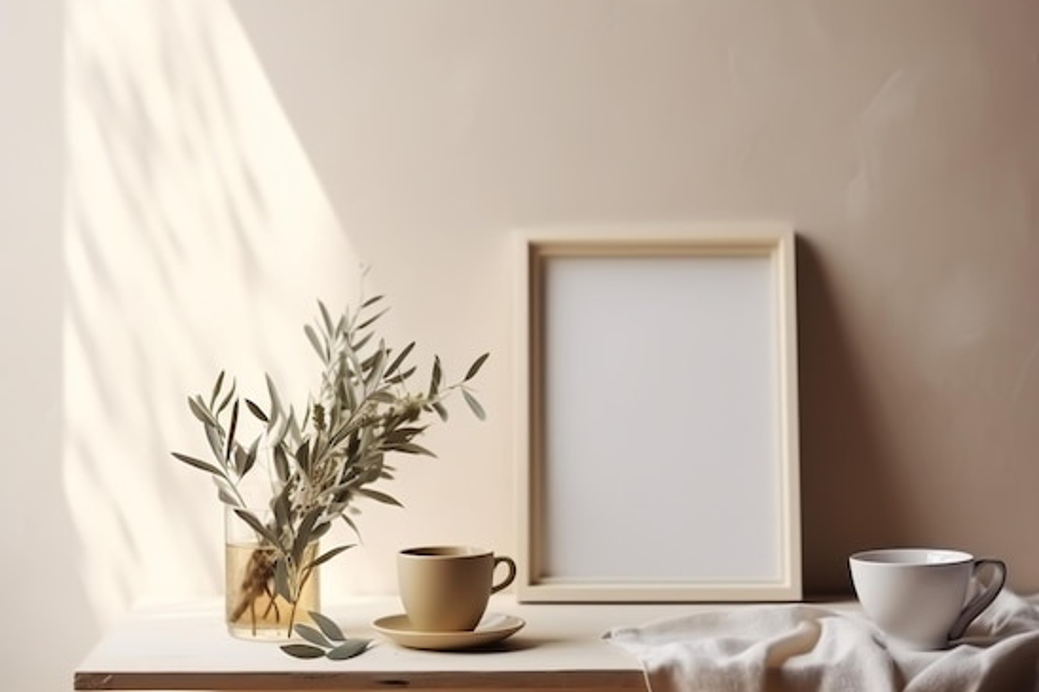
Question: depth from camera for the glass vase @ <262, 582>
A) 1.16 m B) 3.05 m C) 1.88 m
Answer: C

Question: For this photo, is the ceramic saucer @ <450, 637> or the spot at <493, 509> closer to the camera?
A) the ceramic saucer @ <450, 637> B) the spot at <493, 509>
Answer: A

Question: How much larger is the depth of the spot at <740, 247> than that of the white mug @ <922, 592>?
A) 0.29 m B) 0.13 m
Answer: A

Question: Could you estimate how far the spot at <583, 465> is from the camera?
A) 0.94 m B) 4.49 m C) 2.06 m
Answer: C

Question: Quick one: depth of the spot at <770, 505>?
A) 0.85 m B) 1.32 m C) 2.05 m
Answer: C

